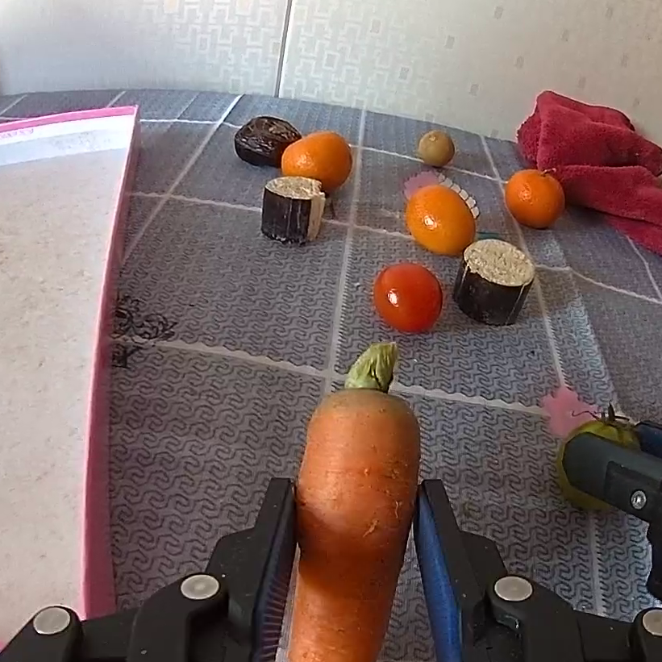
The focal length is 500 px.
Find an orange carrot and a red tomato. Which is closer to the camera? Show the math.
Orange carrot: pixel (354, 543), depth ≈ 9.9 cm
Red tomato: pixel (408, 297), depth ≈ 19.8 cm
Depths: 9.9 < 19.8
Closer: orange carrot
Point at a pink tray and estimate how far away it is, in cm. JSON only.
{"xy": [104, 317], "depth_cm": 15.7}
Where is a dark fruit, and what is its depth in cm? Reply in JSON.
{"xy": [265, 139], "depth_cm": 27.0}
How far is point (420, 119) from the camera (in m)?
0.39
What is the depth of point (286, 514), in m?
0.10
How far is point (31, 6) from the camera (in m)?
0.28
